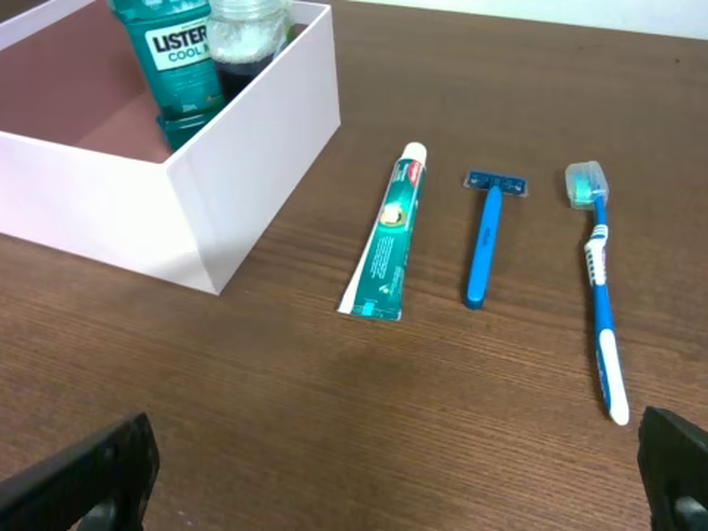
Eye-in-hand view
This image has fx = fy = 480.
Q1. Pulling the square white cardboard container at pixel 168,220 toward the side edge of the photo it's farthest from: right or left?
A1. right

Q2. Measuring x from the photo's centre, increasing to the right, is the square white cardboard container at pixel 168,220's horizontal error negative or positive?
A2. negative

